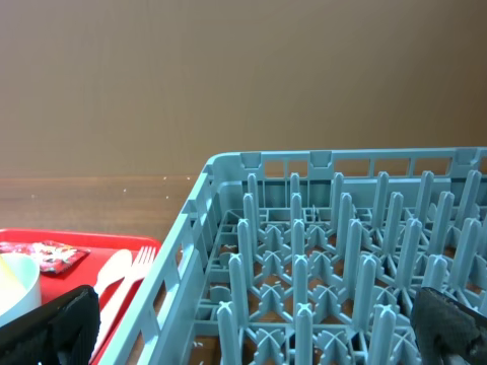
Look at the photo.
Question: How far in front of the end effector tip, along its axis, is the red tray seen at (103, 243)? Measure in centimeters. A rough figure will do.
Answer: ~29 cm

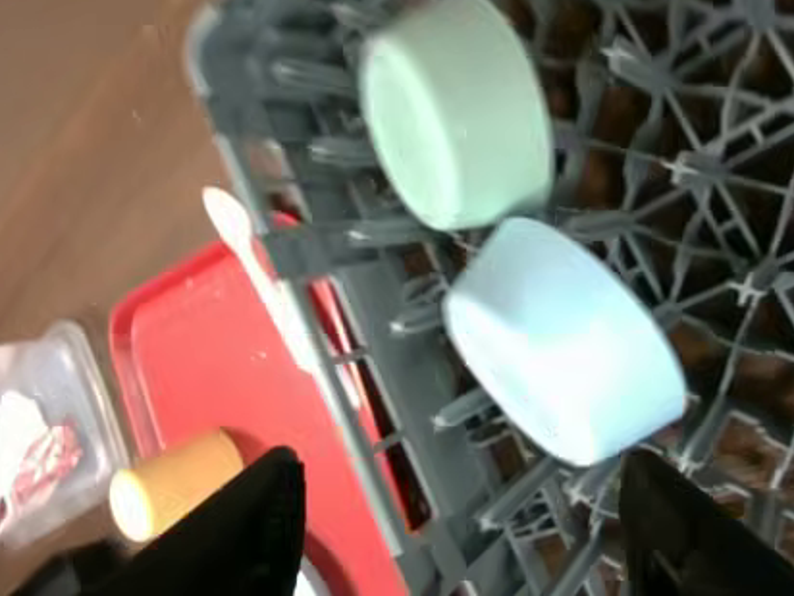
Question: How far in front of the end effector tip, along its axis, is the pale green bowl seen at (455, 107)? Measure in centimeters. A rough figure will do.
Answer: ~19 cm

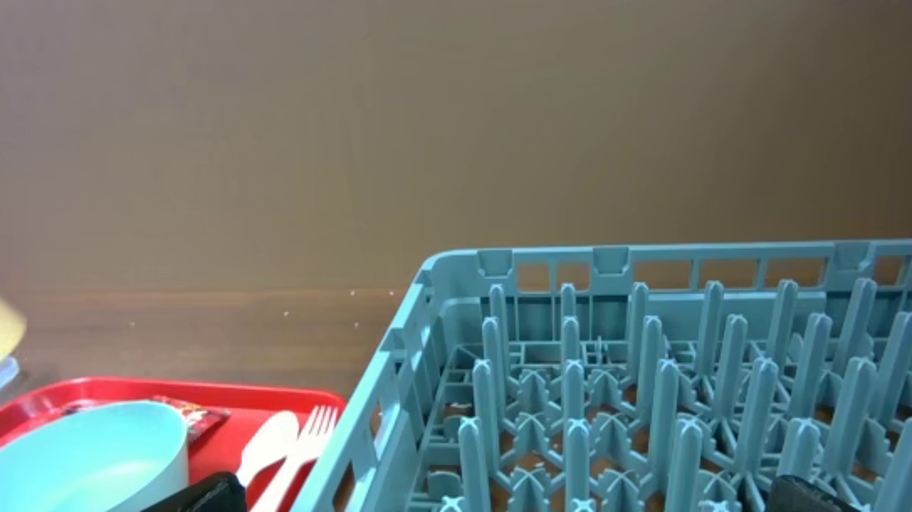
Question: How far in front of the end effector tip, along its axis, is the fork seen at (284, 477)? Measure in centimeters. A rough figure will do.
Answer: ~20 cm

